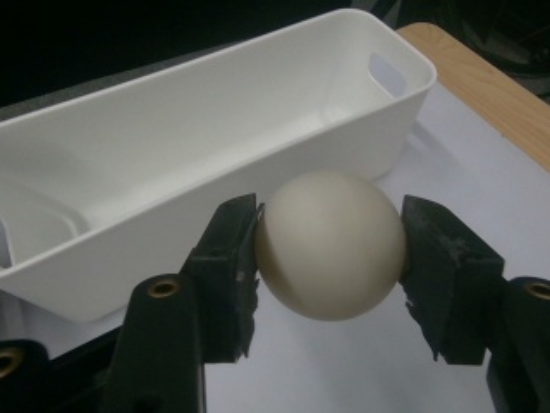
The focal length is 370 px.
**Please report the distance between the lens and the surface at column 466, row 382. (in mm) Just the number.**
222

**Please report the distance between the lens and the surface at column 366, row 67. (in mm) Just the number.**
292

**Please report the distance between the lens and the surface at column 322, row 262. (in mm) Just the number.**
89

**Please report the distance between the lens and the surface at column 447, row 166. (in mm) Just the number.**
311

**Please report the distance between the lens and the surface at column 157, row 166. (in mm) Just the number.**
292

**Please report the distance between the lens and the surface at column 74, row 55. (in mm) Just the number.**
1116

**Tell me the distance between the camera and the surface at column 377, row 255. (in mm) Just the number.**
90

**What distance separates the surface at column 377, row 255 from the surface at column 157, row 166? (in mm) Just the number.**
236

